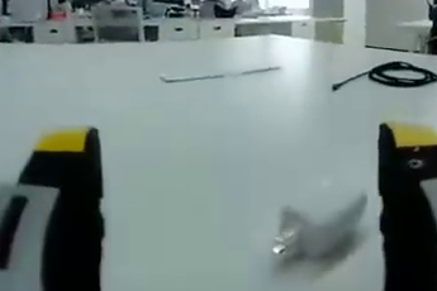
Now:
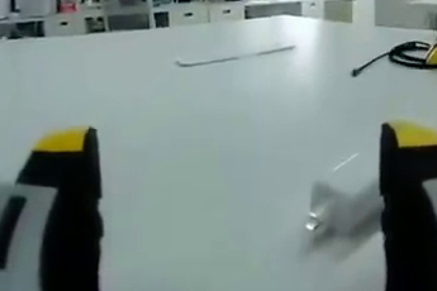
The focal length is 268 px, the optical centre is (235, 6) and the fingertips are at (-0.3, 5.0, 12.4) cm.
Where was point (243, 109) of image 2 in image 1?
[224, 128]
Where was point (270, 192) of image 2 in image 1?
[242, 213]
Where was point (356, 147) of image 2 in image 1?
[332, 169]
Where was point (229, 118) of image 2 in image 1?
[210, 136]
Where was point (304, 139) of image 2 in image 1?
[281, 161]
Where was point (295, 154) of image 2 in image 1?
[271, 176]
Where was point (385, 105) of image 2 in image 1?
[367, 124]
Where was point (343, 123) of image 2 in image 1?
[322, 144]
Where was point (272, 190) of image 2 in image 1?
[245, 210]
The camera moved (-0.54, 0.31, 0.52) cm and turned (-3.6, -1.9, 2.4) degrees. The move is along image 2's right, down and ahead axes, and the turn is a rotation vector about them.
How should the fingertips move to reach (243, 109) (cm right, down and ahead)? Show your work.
In image 1: (224, 128)
Lens distortion: too large to triangulate
Estimated depth ≈ 32.2 cm
Right of the camera ≈ 1.1 cm
Down from the camera ≈ 13.1 cm
Offset = (right, down, depth) − fingertips = (1.1, 13.1, 32.2) − (-0.3, 5.0, 12.4) = (1.4, 8.1, 19.8) cm
Is that point where the fingertips would close? no
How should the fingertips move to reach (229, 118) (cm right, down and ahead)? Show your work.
In image 1: (210, 136)
Lens distortion: too large to triangulate
Estimated depth ≈ 30.0 cm
Right of the camera ≈ -0.6 cm
Down from the camera ≈ 13.4 cm
Offset = (right, down, depth) − fingertips = (-0.6, 13.4, 30.0) − (-0.3, 5.0, 12.4) = (-0.3, 8.4, 17.6) cm
Is that point where the fingertips would close? no
